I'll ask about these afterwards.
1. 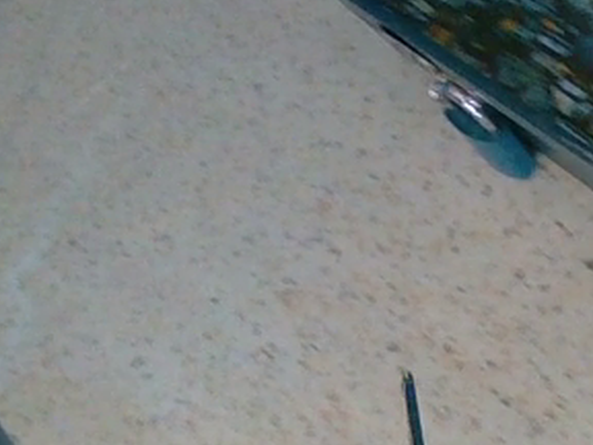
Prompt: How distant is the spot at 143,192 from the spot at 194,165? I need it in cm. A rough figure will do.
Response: 3 cm

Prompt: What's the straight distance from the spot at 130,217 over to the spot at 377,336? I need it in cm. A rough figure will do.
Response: 16 cm

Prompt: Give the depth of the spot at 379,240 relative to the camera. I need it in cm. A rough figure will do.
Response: 28 cm

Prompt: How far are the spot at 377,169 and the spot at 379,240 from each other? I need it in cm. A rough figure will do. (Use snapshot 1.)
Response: 3 cm

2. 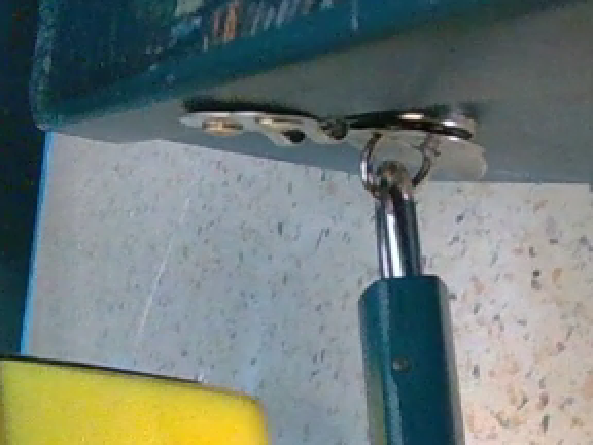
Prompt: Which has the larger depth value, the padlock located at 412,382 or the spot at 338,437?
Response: the spot at 338,437

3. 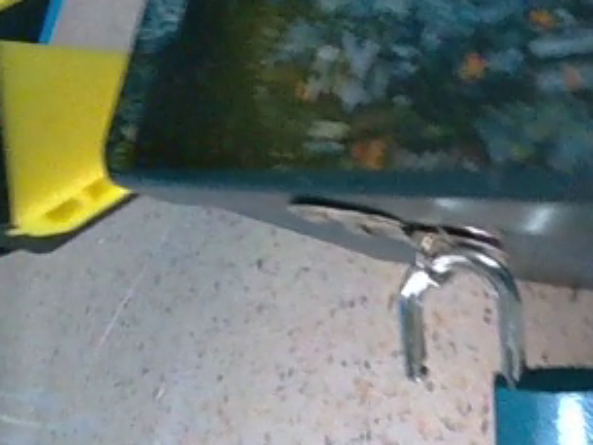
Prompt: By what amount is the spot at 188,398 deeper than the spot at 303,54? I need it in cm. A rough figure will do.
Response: 16 cm

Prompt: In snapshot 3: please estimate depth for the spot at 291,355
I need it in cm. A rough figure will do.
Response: 24 cm

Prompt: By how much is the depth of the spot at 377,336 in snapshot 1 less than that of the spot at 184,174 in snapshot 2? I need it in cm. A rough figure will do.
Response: 6 cm

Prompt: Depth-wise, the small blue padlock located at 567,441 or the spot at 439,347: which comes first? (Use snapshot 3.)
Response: the small blue padlock located at 567,441

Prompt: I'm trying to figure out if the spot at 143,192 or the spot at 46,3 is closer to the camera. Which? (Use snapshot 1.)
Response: the spot at 143,192

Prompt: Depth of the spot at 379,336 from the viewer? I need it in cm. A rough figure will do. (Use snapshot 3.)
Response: 21 cm

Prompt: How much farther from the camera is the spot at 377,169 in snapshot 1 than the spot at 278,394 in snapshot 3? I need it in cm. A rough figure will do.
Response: 5 cm

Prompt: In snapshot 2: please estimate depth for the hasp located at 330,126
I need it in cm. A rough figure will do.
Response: 10 cm

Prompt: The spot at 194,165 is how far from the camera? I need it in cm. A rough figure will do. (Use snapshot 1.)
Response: 36 cm

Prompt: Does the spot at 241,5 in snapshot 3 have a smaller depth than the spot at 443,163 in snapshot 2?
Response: no

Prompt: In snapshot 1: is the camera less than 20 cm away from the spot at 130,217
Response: no

